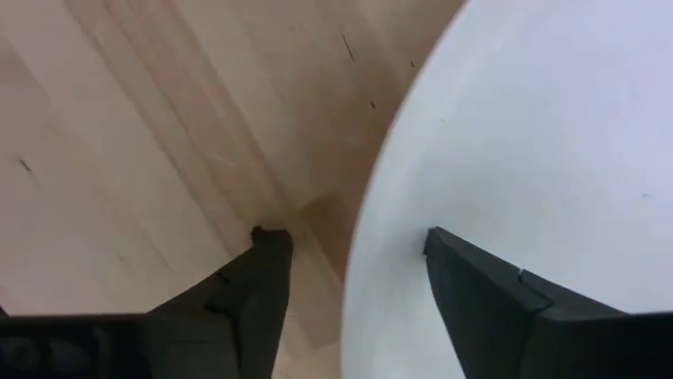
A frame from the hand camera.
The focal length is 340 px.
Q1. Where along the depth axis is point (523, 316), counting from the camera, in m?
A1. Around 0.06 meters.

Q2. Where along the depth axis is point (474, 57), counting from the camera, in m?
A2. Around 0.10 meters.

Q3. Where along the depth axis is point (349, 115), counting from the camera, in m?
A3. Around 0.10 meters.

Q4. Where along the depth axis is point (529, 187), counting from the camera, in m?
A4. Around 0.11 meters.

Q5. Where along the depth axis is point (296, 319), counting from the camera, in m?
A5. Around 0.12 meters.

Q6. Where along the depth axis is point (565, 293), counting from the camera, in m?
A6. Around 0.07 meters.

